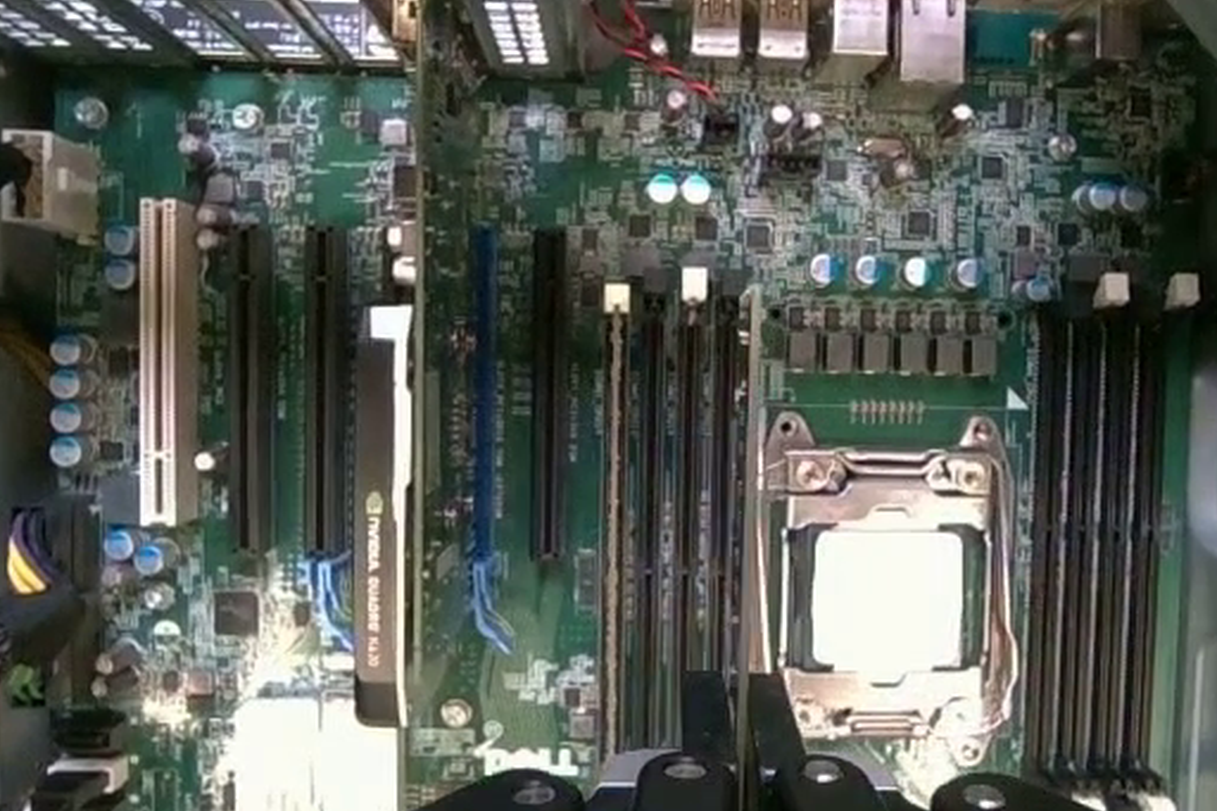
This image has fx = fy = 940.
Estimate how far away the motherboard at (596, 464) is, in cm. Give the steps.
True span ~ 31.3 cm
Opposite edges: (83, 493), (1182, 433)
Span in pixels = sqrt((1182 - 83)**2 + (493 - 433)**2) = 1101 px
Depth = focal length * true span / span in pixels = 940 * 31.3 / 1101 = 26.7 cm
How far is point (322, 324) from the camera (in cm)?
25.2
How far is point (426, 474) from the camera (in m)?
0.195
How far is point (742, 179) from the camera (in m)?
0.263
